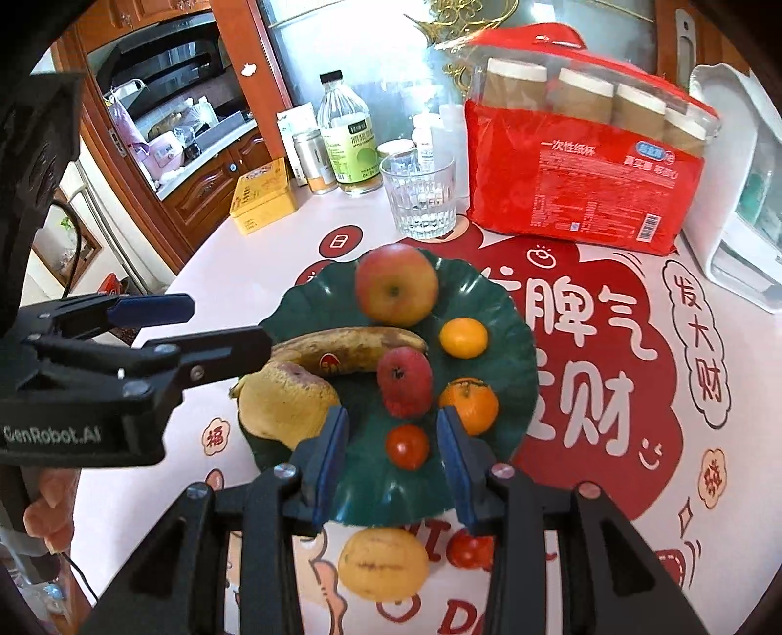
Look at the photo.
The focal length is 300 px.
(1) Please work out how wide the small red fruit at pixel <403, 369> is.
Options: 3.2 centimeters | 1.5 centimeters
Solution: 3.2 centimeters
(2) In terms of distance to the camera, which is greater: the yellow fruit at pixel <384, 565> or the dark green plate?
Options: the dark green plate | the yellow fruit
Solution: the dark green plate
(3) How wide does the hand have to open to take the cherry tomato at pixel <405, 442>?
Options: 9.4 centimeters | 5.2 centimeters | 17.1 centimeters | 2.9 centimeters
Solution: 2.9 centimeters
(4) Please report the distance between the lens and the cherry tomato at pixel <405, 442>.
Options: 9.7 centimeters | 18.2 centimeters
Solution: 18.2 centimeters
